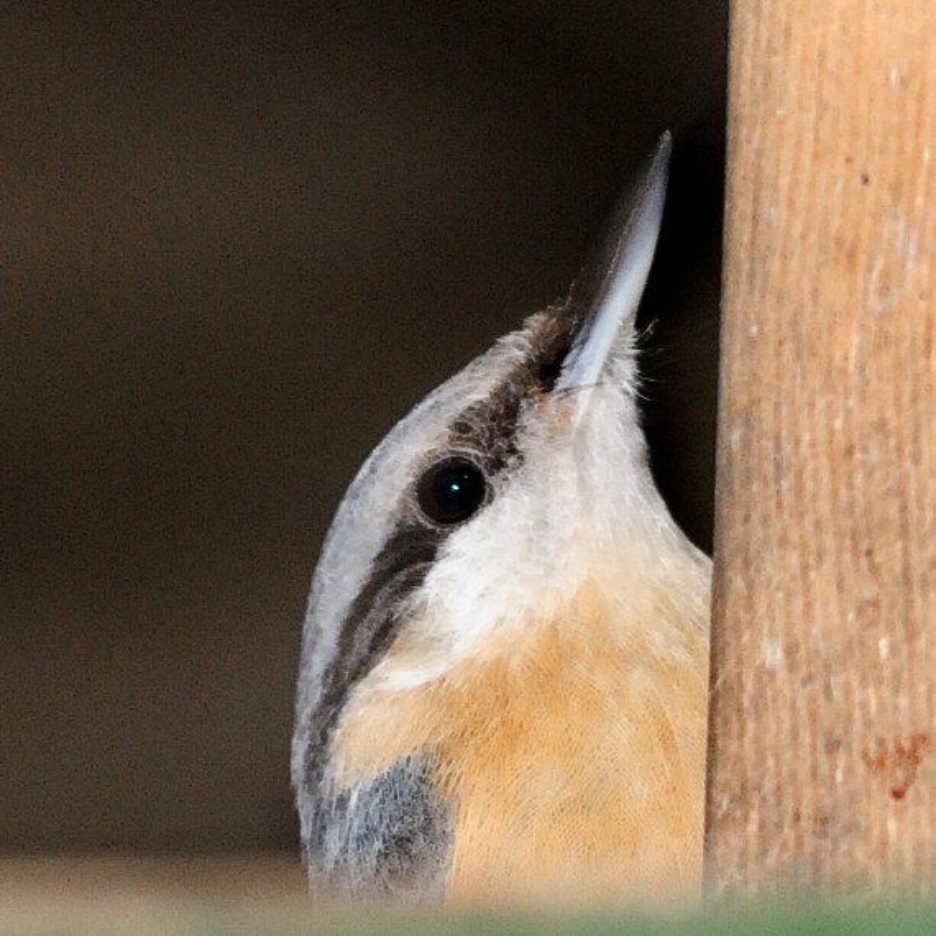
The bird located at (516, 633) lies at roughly 0.156 m from the camera.
